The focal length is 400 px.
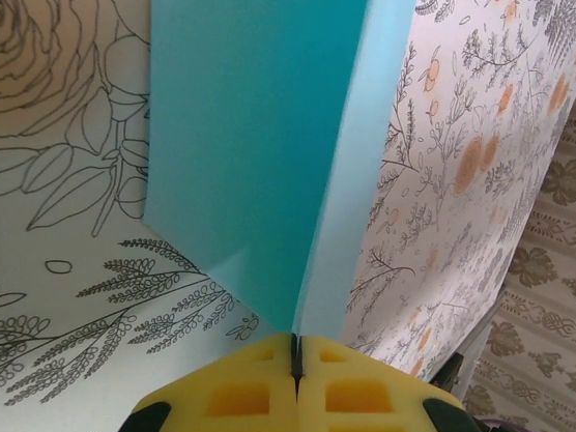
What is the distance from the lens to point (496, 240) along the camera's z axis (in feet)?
1.426

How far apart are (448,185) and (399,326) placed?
0.330 ft

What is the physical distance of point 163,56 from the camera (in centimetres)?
7.5

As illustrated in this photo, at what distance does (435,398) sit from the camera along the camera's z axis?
6.4 cm

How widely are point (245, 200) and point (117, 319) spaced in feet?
0.157

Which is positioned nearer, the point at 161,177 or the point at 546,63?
the point at 161,177

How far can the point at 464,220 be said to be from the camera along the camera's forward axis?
0.995 ft

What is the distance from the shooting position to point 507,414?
69.9 centimetres

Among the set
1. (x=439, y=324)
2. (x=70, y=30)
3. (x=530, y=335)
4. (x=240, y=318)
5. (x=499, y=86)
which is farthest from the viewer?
(x=530, y=335)

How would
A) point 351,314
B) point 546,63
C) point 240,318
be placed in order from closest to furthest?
point 240,318 < point 351,314 < point 546,63

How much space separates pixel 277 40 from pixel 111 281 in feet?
0.209

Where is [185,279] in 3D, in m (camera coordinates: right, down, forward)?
(-0.027, 0.017, 0.109)

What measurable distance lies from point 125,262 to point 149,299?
0.047 feet

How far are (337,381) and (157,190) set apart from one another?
2.06 inches

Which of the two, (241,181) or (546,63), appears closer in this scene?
(241,181)

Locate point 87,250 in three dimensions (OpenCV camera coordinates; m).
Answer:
(-0.042, 0.007, 0.084)

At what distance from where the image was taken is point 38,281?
0.079 m

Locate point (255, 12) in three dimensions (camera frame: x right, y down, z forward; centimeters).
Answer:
(-0.5, -3.2, 6.3)

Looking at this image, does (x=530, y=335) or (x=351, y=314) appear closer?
(x=351, y=314)

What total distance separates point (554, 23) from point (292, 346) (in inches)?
13.15

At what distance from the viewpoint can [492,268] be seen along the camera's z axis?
0.476 metres

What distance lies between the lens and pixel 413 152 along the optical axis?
0.189 meters

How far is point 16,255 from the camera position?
0.074 metres
